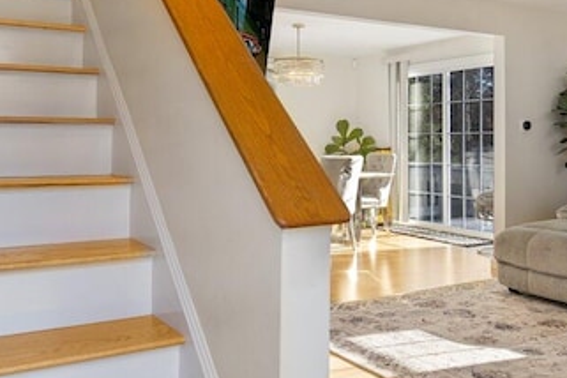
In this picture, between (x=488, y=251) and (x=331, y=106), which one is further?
(x=331, y=106)

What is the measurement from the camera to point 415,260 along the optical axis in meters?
5.86

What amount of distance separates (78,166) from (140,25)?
557mm

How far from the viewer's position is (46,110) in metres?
2.35

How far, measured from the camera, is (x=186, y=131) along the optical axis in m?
1.65

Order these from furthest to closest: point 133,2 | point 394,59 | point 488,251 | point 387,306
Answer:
point 394,59 > point 488,251 > point 387,306 > point 133,2

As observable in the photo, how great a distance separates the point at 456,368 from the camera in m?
3.08

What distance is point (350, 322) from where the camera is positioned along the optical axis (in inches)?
151

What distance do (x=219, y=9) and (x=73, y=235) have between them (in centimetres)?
85

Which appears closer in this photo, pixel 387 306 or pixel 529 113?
pixel 387 306

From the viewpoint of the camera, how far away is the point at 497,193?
5796 millimetres

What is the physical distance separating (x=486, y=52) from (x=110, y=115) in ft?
18.7

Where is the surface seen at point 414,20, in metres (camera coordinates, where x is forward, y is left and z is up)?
(5.12, -1.12, 1.45)

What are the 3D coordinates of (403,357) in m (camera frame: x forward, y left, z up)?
(3.23, -0.62, -0.86)

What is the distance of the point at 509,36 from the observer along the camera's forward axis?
5.63 meters

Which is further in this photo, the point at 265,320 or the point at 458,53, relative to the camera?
the point at 458,53

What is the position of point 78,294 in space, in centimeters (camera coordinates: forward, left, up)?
(173, 56, -28)

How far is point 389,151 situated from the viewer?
27.8 ft

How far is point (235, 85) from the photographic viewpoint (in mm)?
1434

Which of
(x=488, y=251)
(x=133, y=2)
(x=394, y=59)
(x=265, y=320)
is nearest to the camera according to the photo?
(x=265, y=320)

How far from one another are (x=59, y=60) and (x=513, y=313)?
317 centimetres

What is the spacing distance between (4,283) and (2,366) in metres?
0.27

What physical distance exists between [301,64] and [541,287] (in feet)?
11.4
